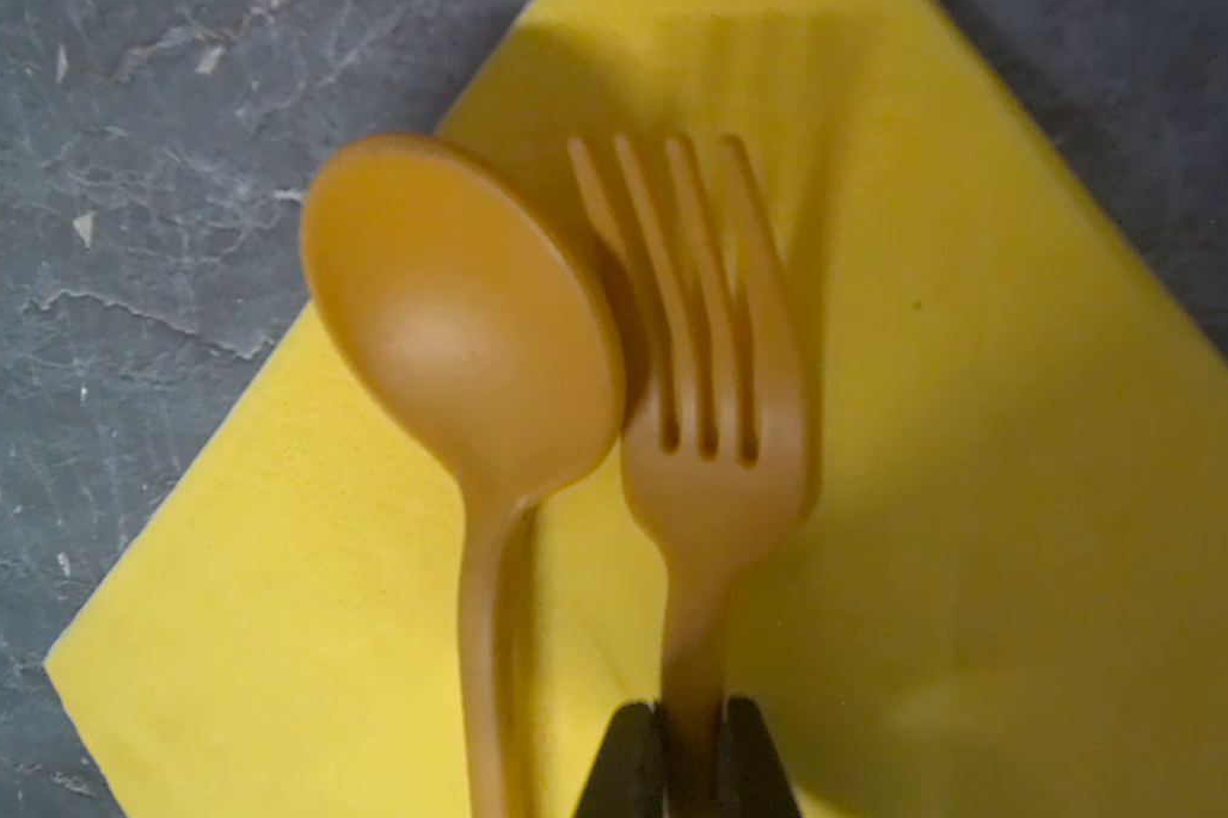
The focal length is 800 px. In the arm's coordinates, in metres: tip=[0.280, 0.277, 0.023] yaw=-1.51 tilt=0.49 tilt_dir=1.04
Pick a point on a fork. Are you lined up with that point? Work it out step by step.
Fork: at (714, 434)
Where the gripper would land: (681, 759)
Error right in the picture ~ 0.003 m
Error up in the picture ~ 0.037 m
Picture right, in the arm's axes = (cos(yaw), sin(yaw)) = (cos(-1.51), sin(-1.51)) = (0.061, -0.998)
Picture up, in the arm's axes = (-sin(yaw), cos(yaw)) = (0.998, 0.061)
Move = error right * picture right + error up * picture up = 0.003 * (0.061, -0.998) + 0.037 * (0.998, 0.061) = (0.037, -0.001) m
New position = tip + move = (0.280, 0.277) + (0.037, -0.001) = (0.317, 0.276) m
Length of the move = sqrt(0.037**2 + (-0.001)**2) = 0.037 m
Lined up (within 0.02 m)? 0.037 >= 0.02, so no
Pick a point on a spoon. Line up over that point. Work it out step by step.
Spoon: at (460, 305)
Where the gripper would land: (681, 759)
Error right in the picture ~ -0.023 m
Error up in the picture ~ 0.050 m
Picture right, in the arm's axes = (cos(yaw), sin(yaw)) = (cos(-1.51), sin(-1.51)) = (0.061, -0.998)
Picture up, in the arm's axes = (-sin(yaw), cos(yaw)) = (0.998, 0.061)
Move = error right * picture right + error up * picture up = -0.023 * (0.061, -0.998) + 0.050 * (0.998, 0.061) = (0.048, 0.026) m
New position = tip + move = (0.280, 0.277) + (0.048, 0.026) = (0.328, 0.303) m
Length of the move = sqrt(0.048**2 + 0.026**2) = 0.055 m
Already lined up (within 0.02 m)? 0.055 >= 0.02, so no
